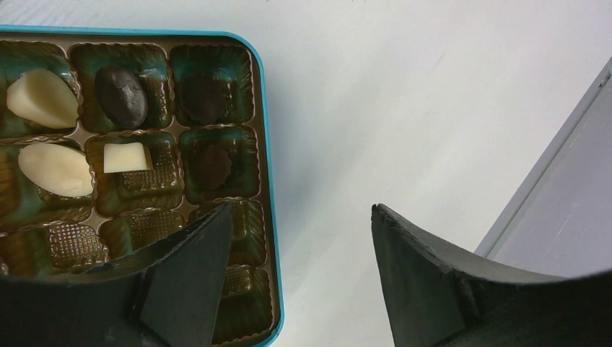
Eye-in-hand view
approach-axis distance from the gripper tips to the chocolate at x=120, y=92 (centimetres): 5.9
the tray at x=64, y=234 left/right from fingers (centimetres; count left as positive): 13.9
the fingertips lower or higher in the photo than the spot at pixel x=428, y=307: higher
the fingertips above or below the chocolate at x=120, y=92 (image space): below
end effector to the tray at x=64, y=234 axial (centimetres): 0.5
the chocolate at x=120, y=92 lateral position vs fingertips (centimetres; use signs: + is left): 9.8
